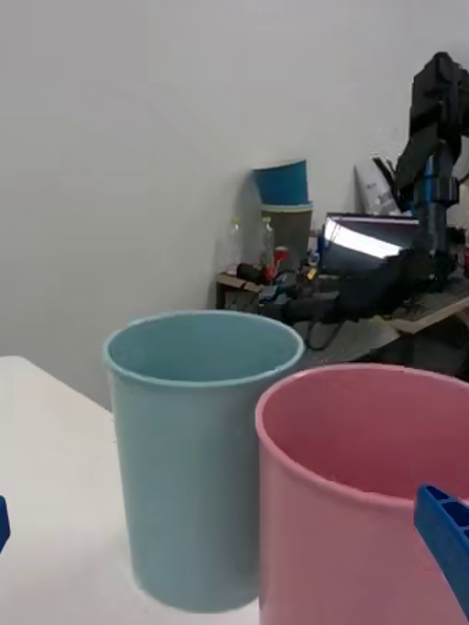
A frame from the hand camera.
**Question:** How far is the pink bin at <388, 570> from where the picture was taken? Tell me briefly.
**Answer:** Along the camera's viewing axis, the pink bin at <388, 570> is 26.6 centimetres out.

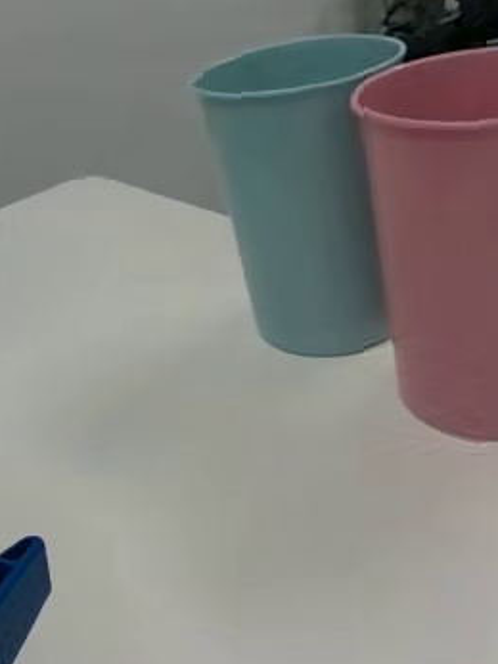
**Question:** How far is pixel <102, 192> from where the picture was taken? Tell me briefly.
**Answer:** Along the camera's viewing axis, pixel <102, 192> is 108.6 centimetres out.

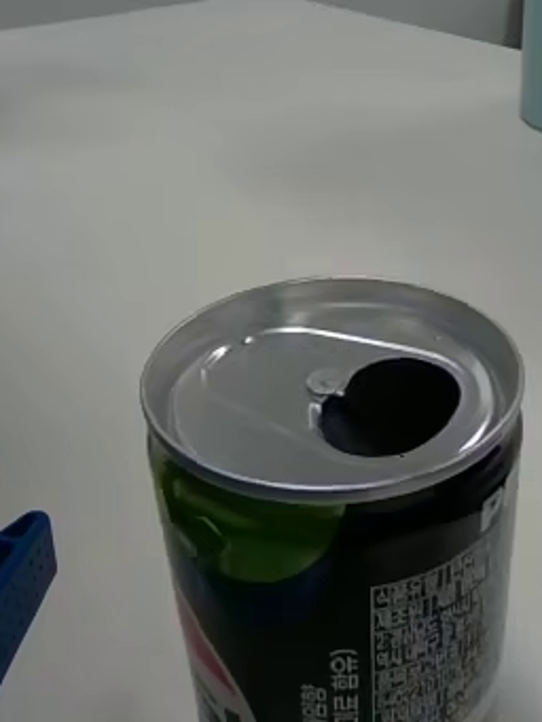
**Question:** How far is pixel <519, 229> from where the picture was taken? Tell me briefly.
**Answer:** Along the camera's viewing axis, pixel <519, 229> is 38.9 centimetres out.

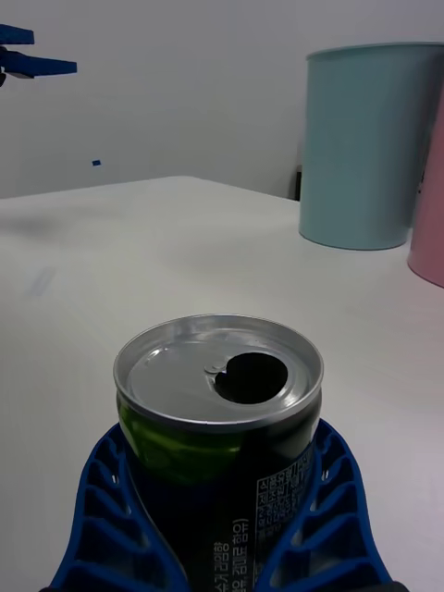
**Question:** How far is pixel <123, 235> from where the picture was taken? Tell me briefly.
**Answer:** Along the camera's viewing axis, pixel <123, 235> is 53.8 centimetres out.

